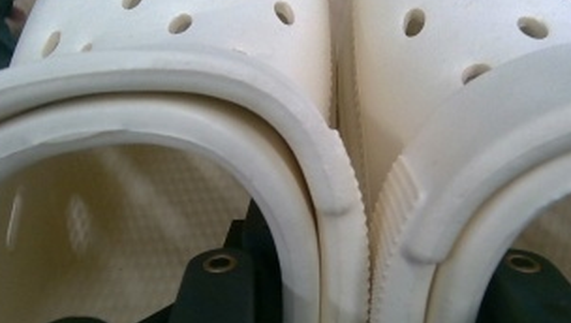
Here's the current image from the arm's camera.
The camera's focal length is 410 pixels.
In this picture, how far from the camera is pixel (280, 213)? 0.068 m.
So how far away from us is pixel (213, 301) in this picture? 0.063 m.
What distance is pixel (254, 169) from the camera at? 0.066 m.
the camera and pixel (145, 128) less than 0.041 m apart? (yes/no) No.
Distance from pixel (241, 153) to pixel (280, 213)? 0.012 m.
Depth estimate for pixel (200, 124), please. 0.065 m.
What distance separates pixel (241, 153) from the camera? 0.066 m.
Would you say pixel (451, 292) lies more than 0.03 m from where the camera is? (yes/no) Yes.
